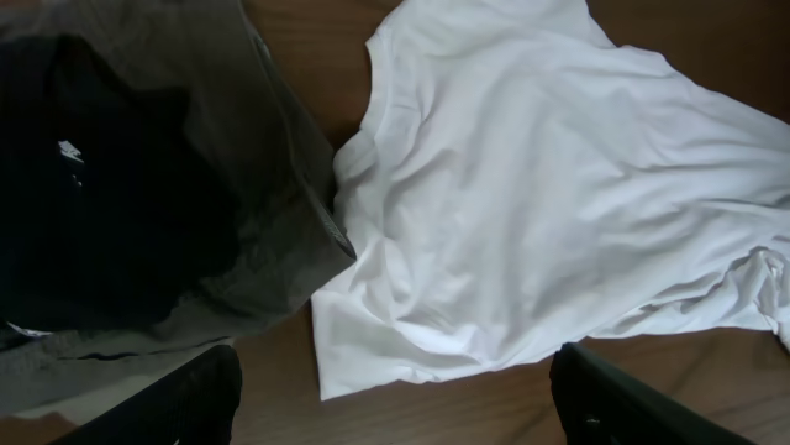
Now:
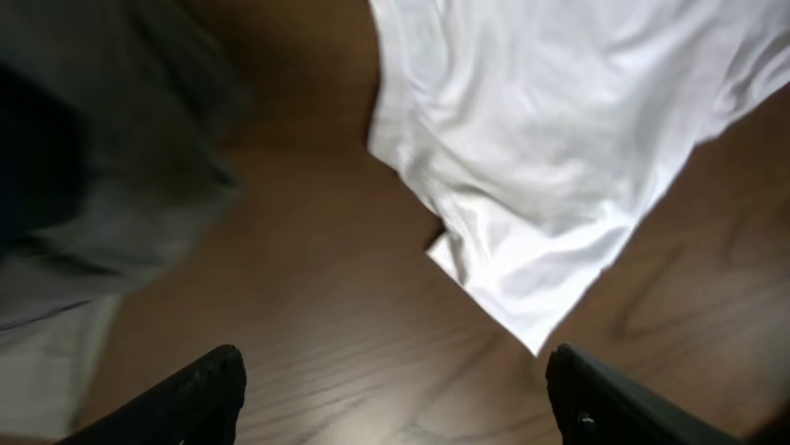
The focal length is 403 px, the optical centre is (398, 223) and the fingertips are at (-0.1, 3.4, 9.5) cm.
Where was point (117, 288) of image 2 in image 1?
[251, 329]
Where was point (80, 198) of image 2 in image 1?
[237, 255]
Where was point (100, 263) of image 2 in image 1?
[240, 308]
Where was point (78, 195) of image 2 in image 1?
[235, 254]
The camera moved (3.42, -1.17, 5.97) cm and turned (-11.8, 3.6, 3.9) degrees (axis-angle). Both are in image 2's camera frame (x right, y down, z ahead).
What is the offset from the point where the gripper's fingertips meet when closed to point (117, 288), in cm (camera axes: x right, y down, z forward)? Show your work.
Same point in image 1: (251, 329)
Lens distortion: small
With the camera's turn undone = (251, 329) rotated by (11.8, -3.6, -3.9) degrees = (232, 256)
Shift in x = 232 − 117 = 115 px
Pixels from centre = 232 − 398 = -166 px
Depth = (focal length × move right − pixels from centre × move ahead) ÷ shift = (403 × 3.42 − (-166) × 5.97) ÷ 115 = (1378.26 − (-991.02)) ÷ 115 = 2369.28 ÷ 115 = 20.6 cm
Right of the camera ≈ -14.6 cm
Down from the camera ≈ 3.4 cm
Offset = (right, down, depth) − fingertips = (-14.6, 3.4, 20.6) − (-0.1, 3.4, 9.5) = (-14.5, 0.0, 11.1) cm
Between the fingers? no
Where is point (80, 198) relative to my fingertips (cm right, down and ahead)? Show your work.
Same point in image 1: (237, 255)
Lens distortion: small
With the camera's turn undone = (237, 255) rotated by (11.8, -3.6, -3.9) degrees = (206, 184)
Shift in x = 206 − 80 = 126 px
Pixels from centre = 206 − 398 = -192 px
Depth = (focal length × move right − pixels from centre × move ahead) ÷ shift = (403 × 3.42 − (-192) × 5.97) ÷ 126 = (1378.26 − (-1146.24)) ÷ 126 = 2524.5 ÷ 126 = 20.0 cm
Right of the camera ≈ -16.0 cm
Down from the camera ≈ -1.3 cm
Offset = (right, down, depth) − fingertips = (-16.0, -1.3, 20.0) − (-0.1, 3.4, 9.5) = (-15.9, -4.7, 10.5) cm
Between the fingers? no
